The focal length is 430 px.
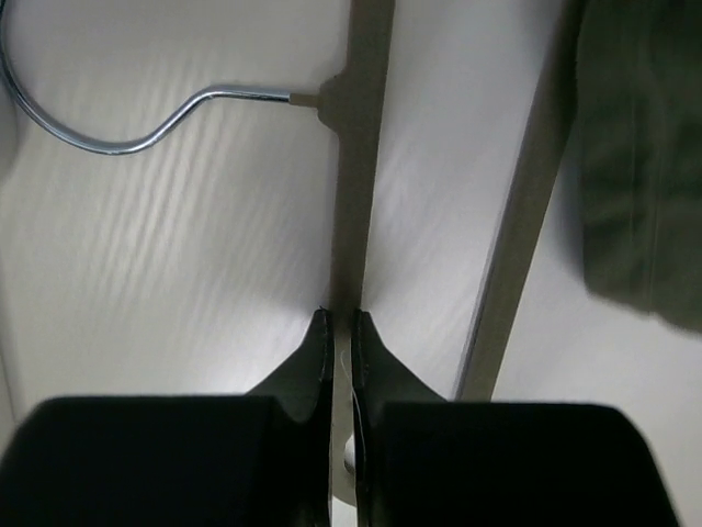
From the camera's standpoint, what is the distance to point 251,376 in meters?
0.162

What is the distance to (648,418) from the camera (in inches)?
7.95

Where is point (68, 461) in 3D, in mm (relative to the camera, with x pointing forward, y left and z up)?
(31, 21, -14)

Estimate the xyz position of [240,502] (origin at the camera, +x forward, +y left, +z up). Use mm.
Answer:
(29, 8, -16)

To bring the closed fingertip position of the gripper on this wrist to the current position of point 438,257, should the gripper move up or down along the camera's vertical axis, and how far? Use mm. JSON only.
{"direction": "up", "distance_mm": 23}

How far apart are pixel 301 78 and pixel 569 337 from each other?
0.466 ft

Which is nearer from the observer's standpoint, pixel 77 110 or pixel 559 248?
pixel 77 110

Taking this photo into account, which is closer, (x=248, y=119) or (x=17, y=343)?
(x=248, y=119)

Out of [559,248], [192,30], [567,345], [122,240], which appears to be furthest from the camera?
[567,345]

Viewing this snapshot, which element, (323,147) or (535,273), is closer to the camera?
(323,147)

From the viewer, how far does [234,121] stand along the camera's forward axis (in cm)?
12.2

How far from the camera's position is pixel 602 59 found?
11.3 centimetres

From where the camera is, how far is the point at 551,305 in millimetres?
165

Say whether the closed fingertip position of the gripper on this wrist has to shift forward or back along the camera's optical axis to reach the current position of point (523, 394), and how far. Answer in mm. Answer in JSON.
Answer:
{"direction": "forward", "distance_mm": 35}

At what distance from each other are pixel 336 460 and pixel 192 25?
110 mm

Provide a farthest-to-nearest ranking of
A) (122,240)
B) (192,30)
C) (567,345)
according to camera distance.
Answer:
1. (567,345)
2. (122,240)
3. (192,30)

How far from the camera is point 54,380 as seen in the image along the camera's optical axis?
0.152 metres

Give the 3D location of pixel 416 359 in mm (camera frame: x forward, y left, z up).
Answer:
(168, -25, -36)

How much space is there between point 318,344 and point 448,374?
84 mm

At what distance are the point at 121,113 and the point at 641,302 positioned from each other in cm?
17.2

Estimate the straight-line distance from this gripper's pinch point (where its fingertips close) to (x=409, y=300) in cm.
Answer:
2.5

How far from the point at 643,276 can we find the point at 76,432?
155 millimetres

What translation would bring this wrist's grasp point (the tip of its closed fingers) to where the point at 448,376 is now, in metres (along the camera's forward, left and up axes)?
(0.025, -0.041, -0.025)

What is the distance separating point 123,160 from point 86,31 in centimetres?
3.3

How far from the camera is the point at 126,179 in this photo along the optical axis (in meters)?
0.125

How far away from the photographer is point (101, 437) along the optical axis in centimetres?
3.2

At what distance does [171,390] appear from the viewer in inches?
6.31
